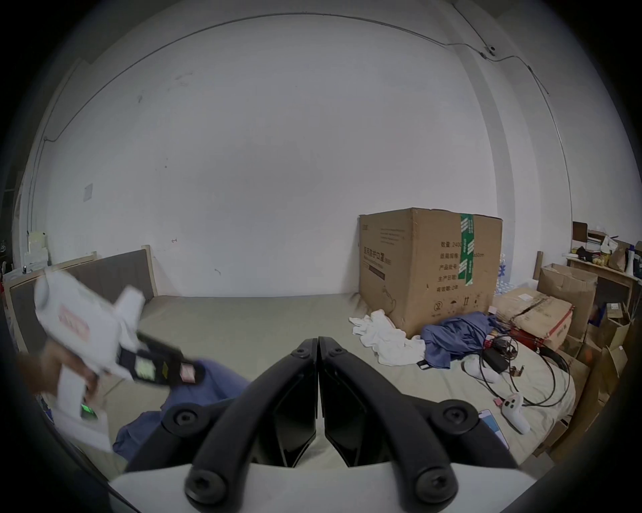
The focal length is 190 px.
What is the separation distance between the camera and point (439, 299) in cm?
60.6

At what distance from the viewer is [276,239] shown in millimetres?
1125

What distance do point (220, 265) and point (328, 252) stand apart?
69.5 centimetres

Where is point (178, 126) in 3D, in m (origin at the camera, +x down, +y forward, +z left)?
(-0.965, 0.911, 1.051)

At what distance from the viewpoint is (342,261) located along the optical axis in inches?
46.68

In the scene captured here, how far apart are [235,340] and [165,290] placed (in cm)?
94.5

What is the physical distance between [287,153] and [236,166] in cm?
32.5

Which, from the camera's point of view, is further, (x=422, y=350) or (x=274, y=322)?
(x=274, y=322)

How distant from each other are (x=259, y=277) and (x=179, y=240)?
2.066 feet

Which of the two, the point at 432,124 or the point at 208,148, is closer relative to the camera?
the point at 208,148

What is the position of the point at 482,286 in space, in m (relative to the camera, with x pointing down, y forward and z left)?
(0.126, 0.623, -0.697)

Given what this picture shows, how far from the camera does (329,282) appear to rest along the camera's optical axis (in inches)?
47.23

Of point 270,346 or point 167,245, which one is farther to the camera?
point 167,245

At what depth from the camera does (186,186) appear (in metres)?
1.01

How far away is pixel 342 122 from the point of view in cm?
103.2

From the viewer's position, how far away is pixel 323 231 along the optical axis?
1.14 meters

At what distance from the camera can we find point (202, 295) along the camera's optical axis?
1.13 m
